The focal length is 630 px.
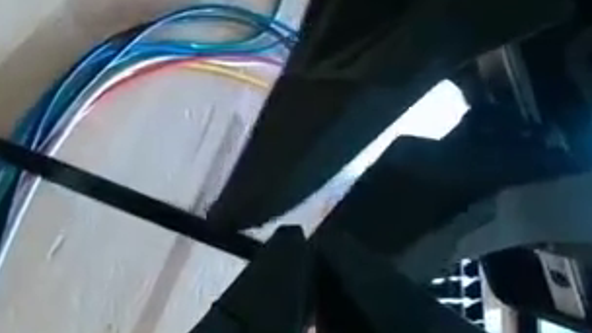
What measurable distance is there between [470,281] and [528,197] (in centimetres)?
28.4

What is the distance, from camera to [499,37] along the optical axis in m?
0.13

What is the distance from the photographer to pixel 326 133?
11.3cm

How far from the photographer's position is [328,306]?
8.8cm

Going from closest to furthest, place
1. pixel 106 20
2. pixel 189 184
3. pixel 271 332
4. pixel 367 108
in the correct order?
pixel 271 332 → pixel 367 108 → pixel 106 20 → pixel 189 184

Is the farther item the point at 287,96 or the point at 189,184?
the point at 189,184

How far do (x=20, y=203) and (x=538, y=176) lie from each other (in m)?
0.14

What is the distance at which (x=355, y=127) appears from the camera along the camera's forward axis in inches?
4.61

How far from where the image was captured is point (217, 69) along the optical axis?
0.921 ft

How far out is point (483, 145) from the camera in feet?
0.50

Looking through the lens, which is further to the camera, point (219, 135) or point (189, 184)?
point (219, 135)

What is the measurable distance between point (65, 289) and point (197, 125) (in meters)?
0.10

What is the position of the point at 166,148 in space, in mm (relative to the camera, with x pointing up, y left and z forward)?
(7, 50, 240)

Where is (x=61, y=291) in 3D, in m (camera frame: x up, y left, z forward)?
(-0.037, 0.070, 0.185)

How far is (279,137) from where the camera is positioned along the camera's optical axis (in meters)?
0.12

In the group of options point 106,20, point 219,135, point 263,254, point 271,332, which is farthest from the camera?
point 219,135

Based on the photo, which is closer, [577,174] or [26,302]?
[577,174]

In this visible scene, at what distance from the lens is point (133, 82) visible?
0.752 ft

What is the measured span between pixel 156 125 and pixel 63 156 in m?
0.05

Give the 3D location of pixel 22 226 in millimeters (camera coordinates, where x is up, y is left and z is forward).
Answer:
(-17, 79, 177)

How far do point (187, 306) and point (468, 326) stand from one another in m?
0.18

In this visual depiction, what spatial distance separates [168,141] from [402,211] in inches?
5.12

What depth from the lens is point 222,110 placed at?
0.28m
